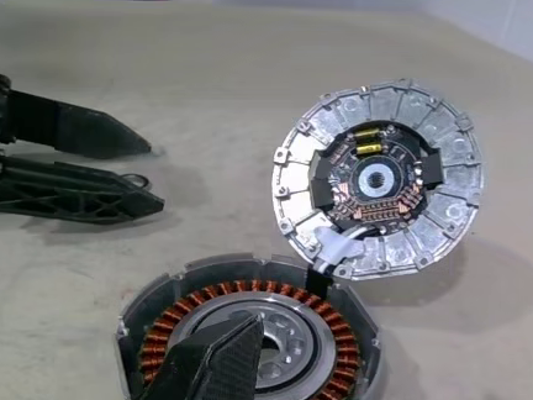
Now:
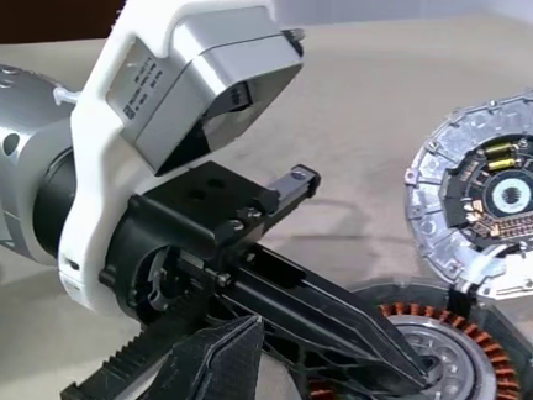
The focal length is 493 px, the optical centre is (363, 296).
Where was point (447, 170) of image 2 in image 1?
[316, 152]
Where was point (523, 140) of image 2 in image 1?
[391, 126]
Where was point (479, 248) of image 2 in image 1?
[340, 230]
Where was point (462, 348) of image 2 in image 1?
[308, 326]
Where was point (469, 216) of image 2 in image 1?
[335, 198]
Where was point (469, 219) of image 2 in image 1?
[335, 200]
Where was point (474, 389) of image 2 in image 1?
[310, 365]
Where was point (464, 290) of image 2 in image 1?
[321, 270]
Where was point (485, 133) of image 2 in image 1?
[355, 118]
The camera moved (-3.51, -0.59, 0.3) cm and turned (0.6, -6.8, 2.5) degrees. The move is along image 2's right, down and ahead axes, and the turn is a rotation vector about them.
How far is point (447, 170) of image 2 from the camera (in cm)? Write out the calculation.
Match in image 1: (316, 152)
Lens distortion: small
Corrected for the turn = (316, 152) rotated by (-0.6, 6.8, -2.5) degrees = (369, 159)
Parallax in x = 369 − 447 = -78 px
Pixels from centre = 369 − 363 = 6 px
Depth = (focal length × move right − pixels from centre × move ahead) / parallax = (493 × (-3.51) − 6 × 0.3) / (-78) = (-1730.43 − 1.8) / (-78) = -1732.23 / (-78) = 22.2 cm
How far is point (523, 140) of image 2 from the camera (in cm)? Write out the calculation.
Match in image 1: (391, 126)
Lens distortion: small
Corrected for the turn = (391, 126) rotated by (-0.6, 6.8, -2.5) degrees = (443, 127)
Parallax in x = 443 − 523 = -80 px
Pixels from centre = 443 − 363 = 80 px
Depth = (focal length × move right − pixels from centre × move ahead) / parallax = (493 × (-3.51) − 80 × 0.3) / (-80) = (-1730.43 − 24) / (-80) = -1754.43 / (-80) = 21.9 cm
